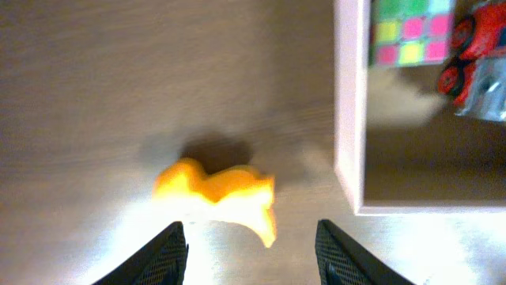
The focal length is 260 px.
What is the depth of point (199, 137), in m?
0.328
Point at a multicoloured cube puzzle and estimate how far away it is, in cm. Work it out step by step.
Location: (412, 22)
Edges: (372, 33), (450, 33)
Size in pixels = 450 - 372 = 78 px
True size ≈ 6.1 cm
Depth = focal length · true size / size in pixels = 260 · 6.1 / 78 = 20.3 cm
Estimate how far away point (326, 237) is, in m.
0.083
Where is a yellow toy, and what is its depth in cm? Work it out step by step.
Location: (229, 196)
Edges: (212, 219), (231, 168)
Size in pixels = √((231 - 212)² + (219 - 168)²) = 54 px
True size ≈ 6.4 cm
Depth = focal length · true size / size in pixels = 260 · 6.4 / 54 = 30.8 cm
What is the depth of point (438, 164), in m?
0.294
